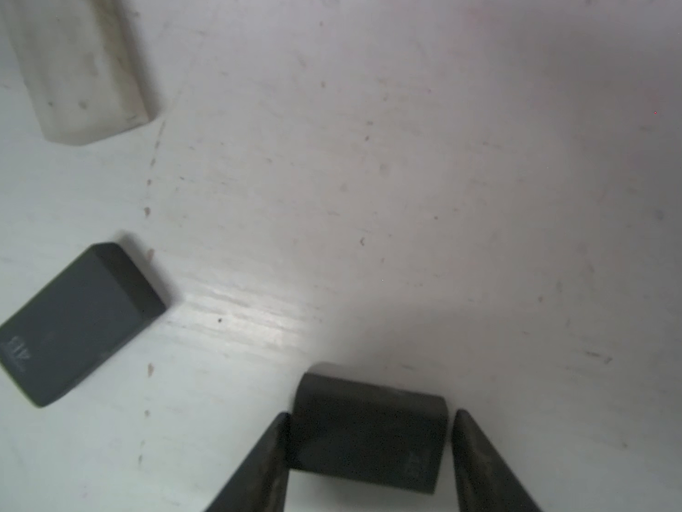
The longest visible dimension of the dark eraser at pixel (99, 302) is 4.5 cm.
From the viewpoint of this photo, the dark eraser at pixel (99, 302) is 8.5 cm away.
